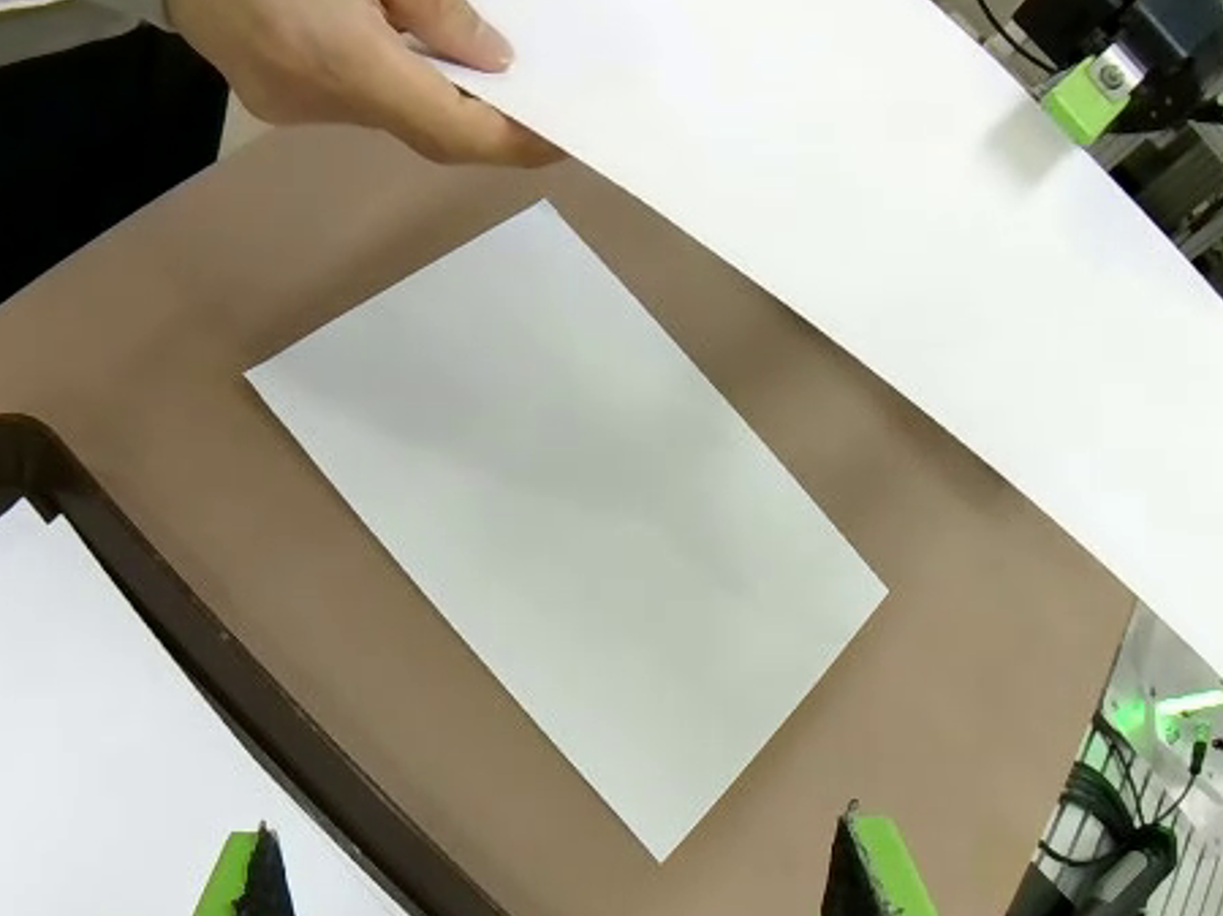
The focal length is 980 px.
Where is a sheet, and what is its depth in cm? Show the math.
Location: (520, 433)
Edges: (394, 287), (775, 729)
Size in the image = √((775 − 394)² + (729 − 287)²) = 584 px
Physical size ≈ 29.4 cm
Depth = focal length × physical size / size in the image = 980 × 29.4 / 584 = 49.3 cm
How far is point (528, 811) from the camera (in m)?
0.418
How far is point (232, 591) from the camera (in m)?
0.404
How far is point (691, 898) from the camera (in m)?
0.430
